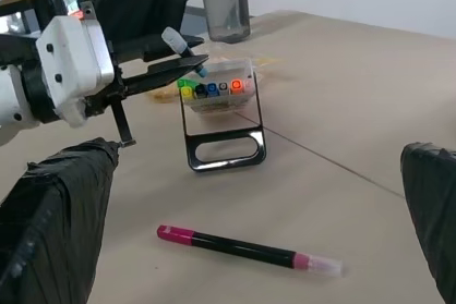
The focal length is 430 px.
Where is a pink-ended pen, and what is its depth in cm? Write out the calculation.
Location: (291, 259)
Opposite edges: (157, 230), (341, 270)
Apparent span = √((341 - 157)² + (270 - 230)²) = 188 px
Actual span ≈ 13.9 cm
Distance = focal length × actual span / apparent span = 430 × 13.9 / 188 = 31.8 cm
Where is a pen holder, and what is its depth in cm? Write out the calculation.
Location: (226, 90)
Opposite edges: (214, 63), (228, 168)
Apparent span = √((228 - 214)² + (168 - 63)²) = 106 px
Actual span ≈ 10.4 cm
Distance = focal length × actual span / apparent span = 430 × 10.4 / 106 = 42.2 cm
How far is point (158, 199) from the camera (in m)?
0.386
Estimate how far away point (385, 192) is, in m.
0.344
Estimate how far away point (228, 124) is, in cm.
46.7
